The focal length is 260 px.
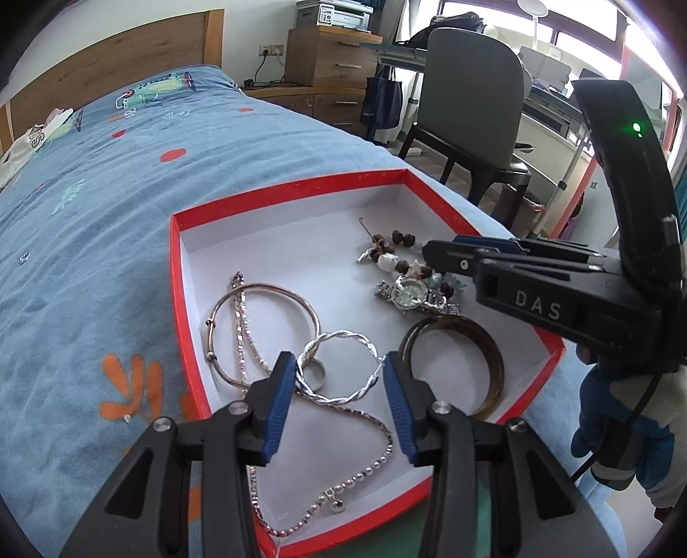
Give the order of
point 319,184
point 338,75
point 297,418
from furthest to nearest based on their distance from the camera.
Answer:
point 338,75 > point 319,184 > point 297,418

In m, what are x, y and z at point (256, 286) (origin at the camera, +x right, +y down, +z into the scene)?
(-0.055, -0.001, 0.167)

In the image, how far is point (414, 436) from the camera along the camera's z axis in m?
0.067

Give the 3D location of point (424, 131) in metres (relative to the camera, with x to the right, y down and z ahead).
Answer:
(0.312, -0.584, 0.819)

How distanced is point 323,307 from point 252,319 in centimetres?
4.5

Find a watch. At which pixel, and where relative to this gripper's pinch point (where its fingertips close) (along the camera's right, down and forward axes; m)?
(412, 295), offset (0.048, -0.031, 0.038)

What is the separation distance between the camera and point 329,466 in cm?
11.1

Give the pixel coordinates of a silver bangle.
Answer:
(267,287)

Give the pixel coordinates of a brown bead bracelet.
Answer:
[404,240]

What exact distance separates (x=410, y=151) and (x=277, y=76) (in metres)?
1.096

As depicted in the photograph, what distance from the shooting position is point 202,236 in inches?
6.82

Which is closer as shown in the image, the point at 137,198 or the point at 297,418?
the point at 297,418

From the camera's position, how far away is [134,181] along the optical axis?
24.4 centimetres

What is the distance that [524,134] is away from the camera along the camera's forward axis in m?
0.960

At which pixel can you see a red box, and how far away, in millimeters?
(296, 185), 186 millimeters

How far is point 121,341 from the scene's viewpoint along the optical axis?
123 millimetres

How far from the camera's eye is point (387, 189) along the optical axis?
8.88 inches

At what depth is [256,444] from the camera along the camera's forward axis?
0.215 ft

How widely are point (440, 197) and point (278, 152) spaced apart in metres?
0.213

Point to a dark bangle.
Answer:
[490,356]

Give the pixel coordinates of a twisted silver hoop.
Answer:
[344,397]

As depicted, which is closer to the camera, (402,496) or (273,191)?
(402,496)

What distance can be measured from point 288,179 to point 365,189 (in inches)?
3.48
